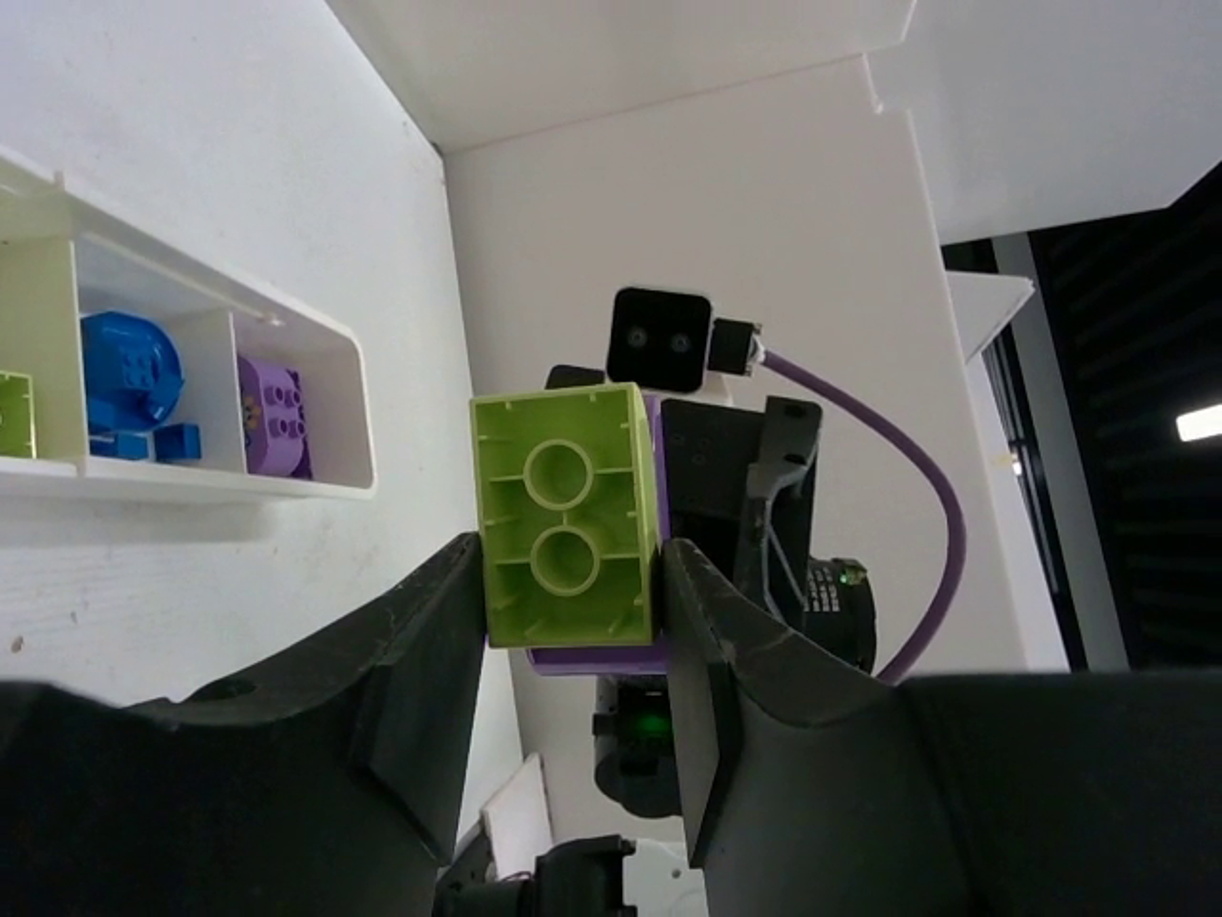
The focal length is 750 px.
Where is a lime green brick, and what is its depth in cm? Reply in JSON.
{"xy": [566, 486], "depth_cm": 13.8}
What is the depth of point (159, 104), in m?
0.382
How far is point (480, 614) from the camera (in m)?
0.131
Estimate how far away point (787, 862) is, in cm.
5.8
